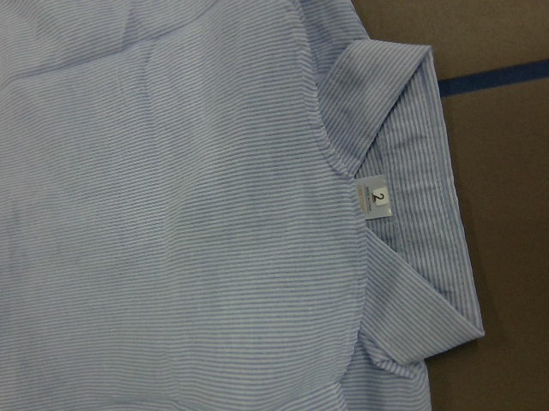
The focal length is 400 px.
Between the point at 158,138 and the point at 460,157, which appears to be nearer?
the point at 460,157

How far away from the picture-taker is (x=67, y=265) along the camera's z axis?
1.005 ft

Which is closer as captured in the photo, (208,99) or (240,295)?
(240,295)

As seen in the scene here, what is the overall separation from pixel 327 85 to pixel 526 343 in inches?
7.13

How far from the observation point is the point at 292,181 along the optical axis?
239 millimetres

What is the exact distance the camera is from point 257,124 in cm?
24.3

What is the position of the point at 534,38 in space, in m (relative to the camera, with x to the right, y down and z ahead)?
(0.140, -0.089, 0.213)

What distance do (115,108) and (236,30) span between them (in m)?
0.113

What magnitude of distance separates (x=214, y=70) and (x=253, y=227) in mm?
104

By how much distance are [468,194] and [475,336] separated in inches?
2.99

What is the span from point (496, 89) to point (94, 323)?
308mm

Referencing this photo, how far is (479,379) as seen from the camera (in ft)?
0.713

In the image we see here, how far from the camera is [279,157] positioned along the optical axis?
0.793ft

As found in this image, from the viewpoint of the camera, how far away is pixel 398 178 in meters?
0.230

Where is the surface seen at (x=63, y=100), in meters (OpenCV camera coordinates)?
(-0.166, -0.081, 0.309)

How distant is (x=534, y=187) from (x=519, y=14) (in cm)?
9.5

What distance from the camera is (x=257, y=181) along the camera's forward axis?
0.243 metres

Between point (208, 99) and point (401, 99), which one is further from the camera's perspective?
point (208, 99)

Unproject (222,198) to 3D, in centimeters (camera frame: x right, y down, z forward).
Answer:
(-3.3, -0.4, 24.8)

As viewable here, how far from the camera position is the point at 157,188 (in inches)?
10.88

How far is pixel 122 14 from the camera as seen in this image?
0.950ft
